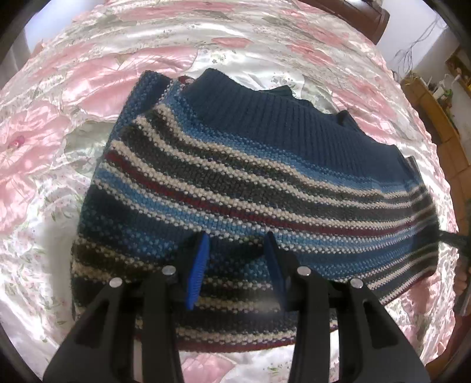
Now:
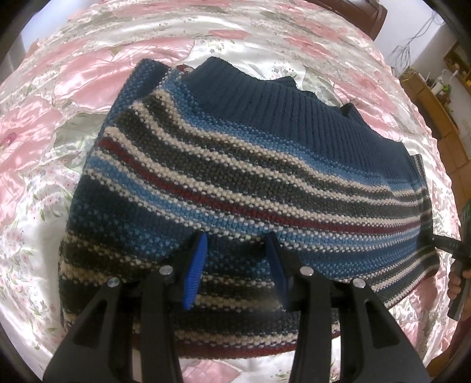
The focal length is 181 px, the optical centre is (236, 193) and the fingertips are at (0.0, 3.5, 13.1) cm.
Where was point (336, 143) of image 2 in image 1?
[328, 151]
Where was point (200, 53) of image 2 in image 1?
[203, 63]
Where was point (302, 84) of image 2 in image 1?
[300, 93]
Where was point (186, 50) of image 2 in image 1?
[189, 60]
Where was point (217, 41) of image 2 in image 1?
[220, 51]
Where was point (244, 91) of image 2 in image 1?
[240, 102]
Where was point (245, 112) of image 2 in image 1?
[241, 123]
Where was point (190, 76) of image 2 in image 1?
[189, 88]
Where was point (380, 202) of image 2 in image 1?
[370, 206]
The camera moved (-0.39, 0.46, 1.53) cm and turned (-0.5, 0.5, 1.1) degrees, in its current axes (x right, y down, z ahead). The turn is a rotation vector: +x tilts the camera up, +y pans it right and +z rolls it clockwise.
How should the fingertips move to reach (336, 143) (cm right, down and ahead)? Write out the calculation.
In image 1: (328, 151)
Lens distortion: too large to triangulate
Depth ≈ 16.6 cm
Right of the camera ≈ 10.7 cm
Down from the camera ≈ -5.3 cm
From the fingertips = (right, down, depth) - fingertips = (10.7, -5.3, 16.6) - (0.0, 3.5, 13.1) = (10.7, -8.8, 3.5) cm
If I closed now, would that point be between the fingertips? no
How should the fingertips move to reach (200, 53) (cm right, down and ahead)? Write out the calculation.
In image 1: (203, 63)
Lens distortion: too large to triangulate
Depth ≈ 17.9 cm
Right of the camera ≈ -4.6 cm
Down from the camera ≈ -18.3 cm
From the fingertips = (right, down, depth) - fingertips = (-4.6, -18.3, 17.9) - (0.0, 3.5, 13.1) = (-4.6, -21.8, 4.8) cm
If I closed now, would that point be between the fingertips? no
